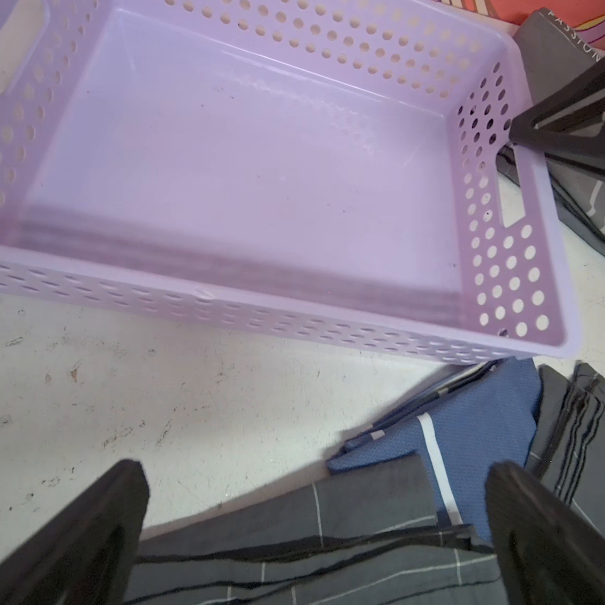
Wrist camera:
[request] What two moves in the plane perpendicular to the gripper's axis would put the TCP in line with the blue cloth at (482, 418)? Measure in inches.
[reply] 5 inches to the right; 4 inches down
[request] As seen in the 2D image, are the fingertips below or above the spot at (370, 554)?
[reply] above
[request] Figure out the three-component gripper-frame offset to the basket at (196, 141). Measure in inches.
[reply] 3 inches to the left; 2 inches up; 9 inches forward
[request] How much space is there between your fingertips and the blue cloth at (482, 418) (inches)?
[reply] approx. 8 inches
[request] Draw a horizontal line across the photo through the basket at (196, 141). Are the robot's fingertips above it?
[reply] no
